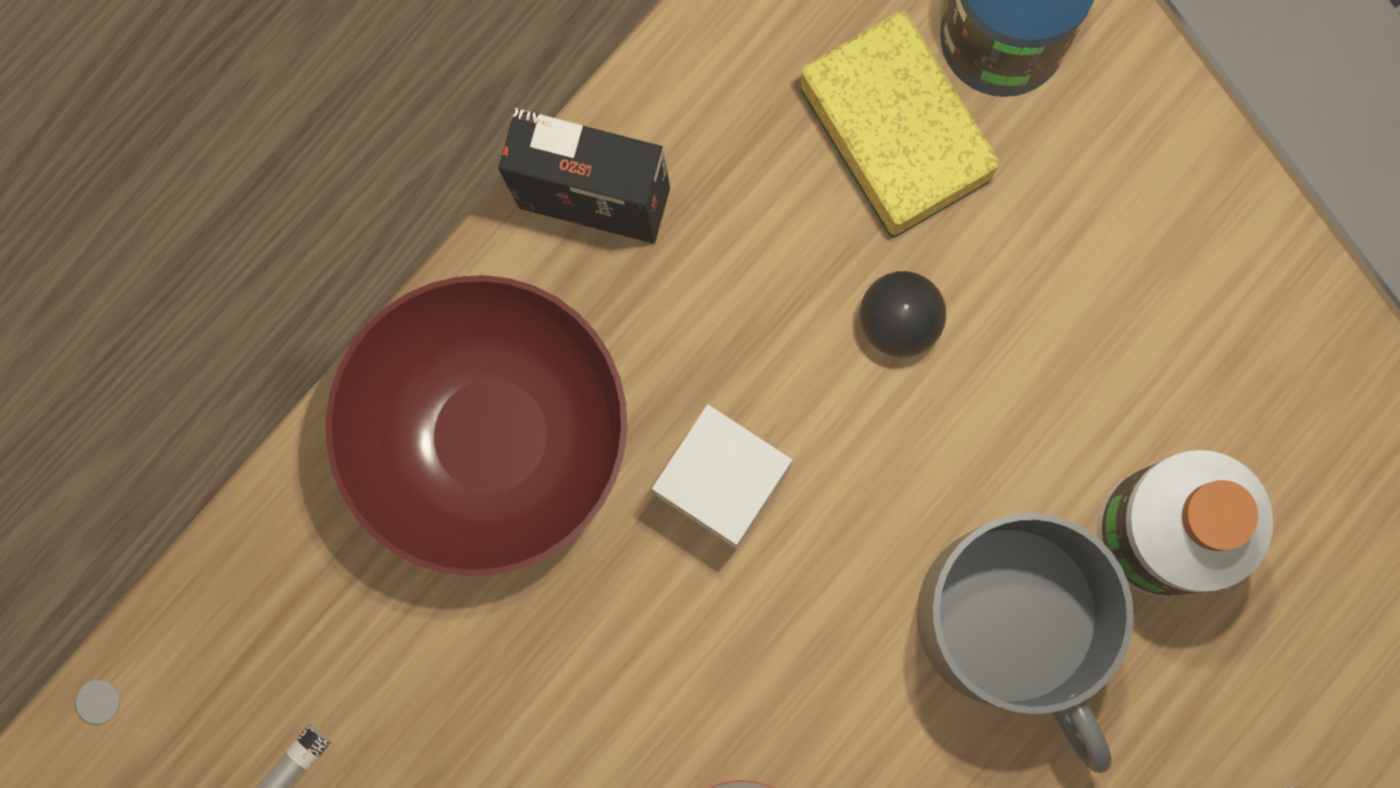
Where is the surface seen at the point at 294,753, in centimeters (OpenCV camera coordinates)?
(-19.7, 17.5, 94.6)

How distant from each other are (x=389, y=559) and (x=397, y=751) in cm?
9.4

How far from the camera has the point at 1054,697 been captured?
912 millimetres

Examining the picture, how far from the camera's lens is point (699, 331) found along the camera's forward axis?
0.981 m

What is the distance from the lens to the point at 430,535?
947mm

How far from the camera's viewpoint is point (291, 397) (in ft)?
6.043

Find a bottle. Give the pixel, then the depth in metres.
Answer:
(1187,524), 0.841 metres

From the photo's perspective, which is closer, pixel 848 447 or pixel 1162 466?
pixel 1162 466

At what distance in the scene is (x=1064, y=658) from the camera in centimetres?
95.2

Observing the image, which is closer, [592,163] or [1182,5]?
[592,163]

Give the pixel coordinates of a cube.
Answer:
[722, 476]

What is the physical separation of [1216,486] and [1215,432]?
0.449ft

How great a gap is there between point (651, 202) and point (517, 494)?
0.537ft

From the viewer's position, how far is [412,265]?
185.5 cm

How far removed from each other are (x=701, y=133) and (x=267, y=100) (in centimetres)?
99.0

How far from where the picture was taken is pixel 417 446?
97.2 centimetres

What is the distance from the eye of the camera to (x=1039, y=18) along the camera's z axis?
0.890 m

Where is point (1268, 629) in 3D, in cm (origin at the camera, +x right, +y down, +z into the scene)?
(27.9, 11.6, 95.6)

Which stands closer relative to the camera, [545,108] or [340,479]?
[340,479]
